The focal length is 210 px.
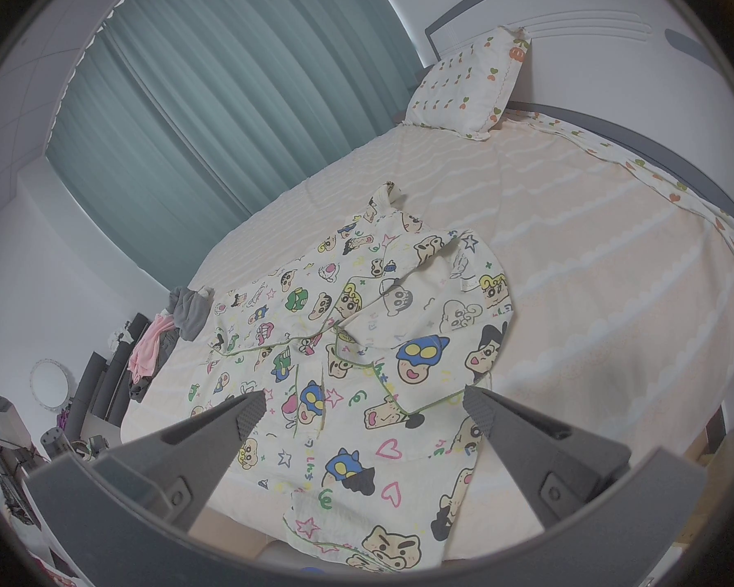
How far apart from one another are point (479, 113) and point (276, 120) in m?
1.31

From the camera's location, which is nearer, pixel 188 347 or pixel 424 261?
pixel 424 261

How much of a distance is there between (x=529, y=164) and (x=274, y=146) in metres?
1.55

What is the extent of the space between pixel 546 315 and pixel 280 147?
1.69 meters

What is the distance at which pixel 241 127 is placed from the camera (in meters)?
1.08

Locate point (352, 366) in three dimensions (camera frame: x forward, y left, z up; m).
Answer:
(0.219, 0.015, -0.077)

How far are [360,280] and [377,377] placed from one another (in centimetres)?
13.9

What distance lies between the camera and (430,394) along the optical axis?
171 millimetres

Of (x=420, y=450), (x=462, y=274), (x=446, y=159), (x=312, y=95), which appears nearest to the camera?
(x=420, y=450)

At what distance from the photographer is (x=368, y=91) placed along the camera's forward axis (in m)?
1.08

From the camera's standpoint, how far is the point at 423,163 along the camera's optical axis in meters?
0.50

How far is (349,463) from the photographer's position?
16.7 centimetres

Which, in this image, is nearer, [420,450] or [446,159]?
[420,450]

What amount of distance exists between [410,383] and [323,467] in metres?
0.12

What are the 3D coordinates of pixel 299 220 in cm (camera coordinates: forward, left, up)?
(67.2, 22.7, 24.4)

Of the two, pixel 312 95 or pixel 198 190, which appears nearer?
pixel 312 95

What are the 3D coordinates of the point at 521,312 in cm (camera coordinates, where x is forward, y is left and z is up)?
(18.0, -15.0, -1.9)

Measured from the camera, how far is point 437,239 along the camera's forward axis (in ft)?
0.87

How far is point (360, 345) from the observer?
248 millimetres

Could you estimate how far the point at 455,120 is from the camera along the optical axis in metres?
0.51

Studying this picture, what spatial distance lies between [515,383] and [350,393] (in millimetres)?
157

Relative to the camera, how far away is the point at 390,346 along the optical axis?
0.24m

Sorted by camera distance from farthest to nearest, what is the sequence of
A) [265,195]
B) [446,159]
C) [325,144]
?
[265,195], [325,144], [446,159]
